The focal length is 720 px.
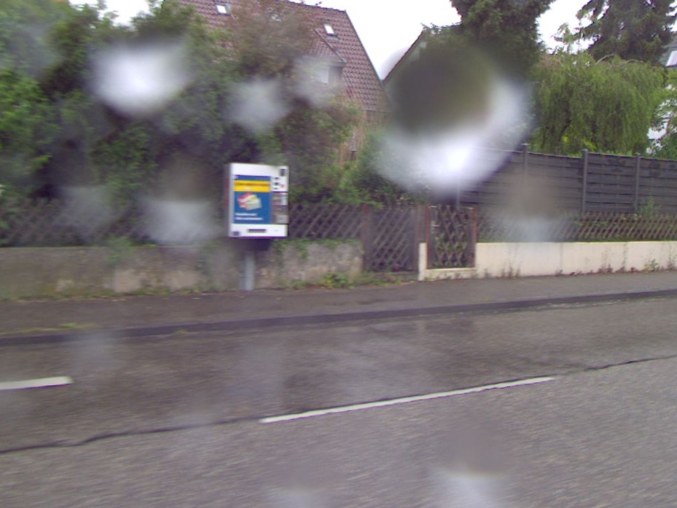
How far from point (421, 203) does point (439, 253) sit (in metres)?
0.97

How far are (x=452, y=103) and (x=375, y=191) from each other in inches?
187

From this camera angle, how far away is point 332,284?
11.3m

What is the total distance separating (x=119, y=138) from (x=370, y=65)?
25821mm

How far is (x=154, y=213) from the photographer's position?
9966 millimetres

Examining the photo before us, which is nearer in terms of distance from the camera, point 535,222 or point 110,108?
point 110,108

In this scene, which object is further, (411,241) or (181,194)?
(411,241)

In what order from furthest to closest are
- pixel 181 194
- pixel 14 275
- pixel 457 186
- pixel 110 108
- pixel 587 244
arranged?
pixel 587 244 → pixel 457 186 → pixel 181 194 → pixel 110 108 → pixel 14 275

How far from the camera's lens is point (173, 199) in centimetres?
1015

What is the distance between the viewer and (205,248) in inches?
409

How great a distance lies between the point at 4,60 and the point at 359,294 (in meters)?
5.72

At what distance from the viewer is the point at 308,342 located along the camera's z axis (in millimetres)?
11420

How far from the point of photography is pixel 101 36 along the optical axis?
975cm

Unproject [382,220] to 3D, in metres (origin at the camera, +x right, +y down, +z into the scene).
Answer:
(0.74, -0.54, 12.15)

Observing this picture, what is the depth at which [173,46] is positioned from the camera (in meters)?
9.88

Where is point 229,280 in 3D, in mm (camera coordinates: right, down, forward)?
(-1631, 371, 10619)

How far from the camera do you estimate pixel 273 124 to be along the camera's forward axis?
11370mm

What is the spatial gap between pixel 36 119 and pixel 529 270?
939 centimetres

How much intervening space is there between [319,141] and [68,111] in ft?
13.9

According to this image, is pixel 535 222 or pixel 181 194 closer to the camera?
pixel 181 194

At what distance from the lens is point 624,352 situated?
7.76m

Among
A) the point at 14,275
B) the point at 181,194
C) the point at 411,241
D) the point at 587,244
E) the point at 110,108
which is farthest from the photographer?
the point at 587,244

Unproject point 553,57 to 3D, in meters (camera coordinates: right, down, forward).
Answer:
(6.48, -5.73, 21.82)
